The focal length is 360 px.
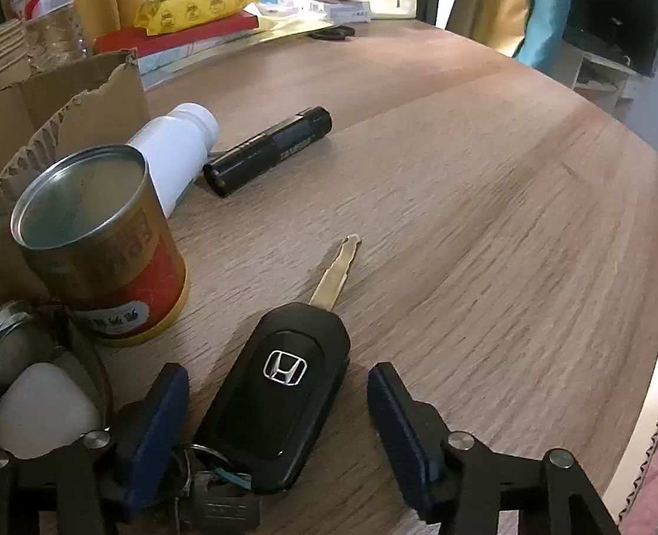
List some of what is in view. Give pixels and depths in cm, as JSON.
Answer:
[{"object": "car key", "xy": [277, 394], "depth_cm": 10.7}]

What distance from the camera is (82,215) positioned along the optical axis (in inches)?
3.71

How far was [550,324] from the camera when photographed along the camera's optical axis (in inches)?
5.80

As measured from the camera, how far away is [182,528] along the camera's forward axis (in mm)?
89

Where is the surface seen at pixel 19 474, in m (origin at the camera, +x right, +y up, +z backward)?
(-0.070, -0.049, -0.051)

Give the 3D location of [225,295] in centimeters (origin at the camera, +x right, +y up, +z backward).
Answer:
(-4.3, -1.2, -14.8)

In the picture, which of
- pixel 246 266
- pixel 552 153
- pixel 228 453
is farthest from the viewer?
pixel 552 153

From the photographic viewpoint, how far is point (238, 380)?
0.359ft

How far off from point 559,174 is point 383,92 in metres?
0.15

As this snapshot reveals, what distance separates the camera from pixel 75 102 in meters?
0.12

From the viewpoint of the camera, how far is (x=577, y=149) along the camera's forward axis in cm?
25.1

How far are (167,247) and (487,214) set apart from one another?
0.16 m

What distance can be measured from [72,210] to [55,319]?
49 millimetres

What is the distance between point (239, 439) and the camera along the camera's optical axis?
97mm

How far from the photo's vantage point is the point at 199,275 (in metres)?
0.15

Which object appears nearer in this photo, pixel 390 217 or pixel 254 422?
pixel 254 422

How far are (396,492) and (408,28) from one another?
52.2cm

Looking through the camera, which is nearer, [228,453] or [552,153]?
[228,453]
